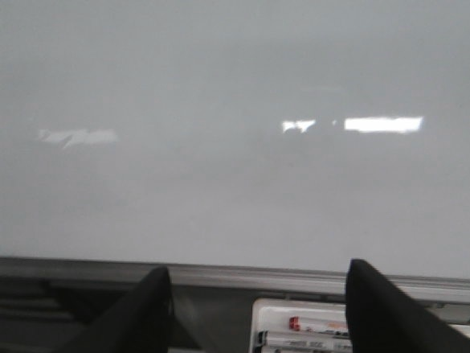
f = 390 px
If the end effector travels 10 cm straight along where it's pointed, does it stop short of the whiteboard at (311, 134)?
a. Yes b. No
a. Yes

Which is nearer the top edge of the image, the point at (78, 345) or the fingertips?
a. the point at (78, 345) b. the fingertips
b. the fingertips

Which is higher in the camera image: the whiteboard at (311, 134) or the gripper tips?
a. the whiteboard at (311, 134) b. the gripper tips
a. the whiteboard at (311, 134)

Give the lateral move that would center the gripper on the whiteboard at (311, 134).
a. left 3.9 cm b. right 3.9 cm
b. right 3.9 cm

